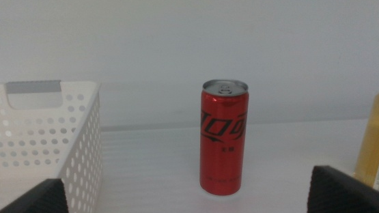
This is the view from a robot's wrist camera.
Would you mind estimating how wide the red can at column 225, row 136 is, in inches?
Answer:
2.1in
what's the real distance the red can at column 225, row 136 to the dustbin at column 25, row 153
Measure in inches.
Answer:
10.8in
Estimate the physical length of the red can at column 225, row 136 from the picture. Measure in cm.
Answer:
14.8cm
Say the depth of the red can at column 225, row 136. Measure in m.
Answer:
0.354m
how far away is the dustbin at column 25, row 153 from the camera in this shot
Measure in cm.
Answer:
42.7cm
